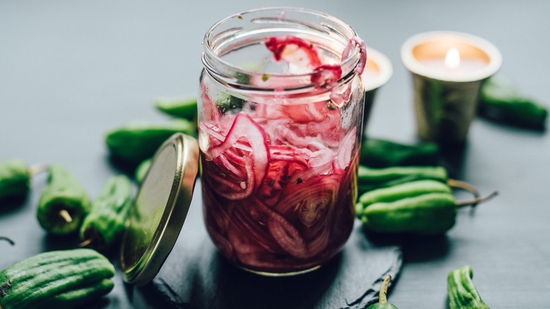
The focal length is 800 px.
* **the padron pepper seen at column 412, row 209 length:** 2.8 inches.
* **width across the glass jar seen at column 280, row 137:** 2.9 inches.
* **required jaw opening for the padron pepper seen at column 412, row 209:** 1.0 inches.
* **the lit candle seen at column 448, row 81 camera range:** 18.2 inches.
* **the glass jar seen at column 280, row 137 measured length:** 4.8 inches.
* **max dimension of the gold metal lid:** 3.0 inches.
